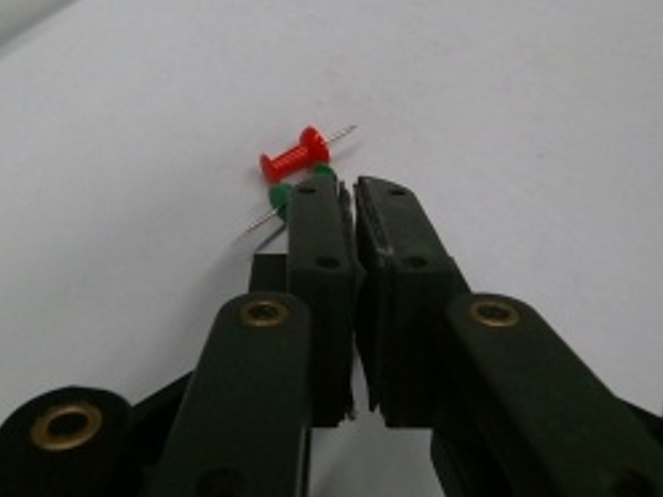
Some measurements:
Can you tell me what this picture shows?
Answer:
A black robotic gripper reaches toward a red pushpin and a green pushpin lying close together on a plain, pale surface.
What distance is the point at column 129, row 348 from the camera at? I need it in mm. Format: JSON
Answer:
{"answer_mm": 102}
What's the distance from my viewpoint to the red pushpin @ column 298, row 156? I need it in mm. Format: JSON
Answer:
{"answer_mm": 120}
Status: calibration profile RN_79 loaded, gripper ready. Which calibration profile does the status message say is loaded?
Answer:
The loaded calibration profile is RN_79.
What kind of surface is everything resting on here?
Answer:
It's a plain, smooth, whitish-grey surface.
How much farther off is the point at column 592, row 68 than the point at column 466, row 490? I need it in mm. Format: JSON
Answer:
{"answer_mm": 86}
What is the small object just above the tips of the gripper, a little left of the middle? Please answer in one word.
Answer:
Pushpin
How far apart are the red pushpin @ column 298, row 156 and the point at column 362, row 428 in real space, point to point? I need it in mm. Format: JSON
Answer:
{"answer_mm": 55}
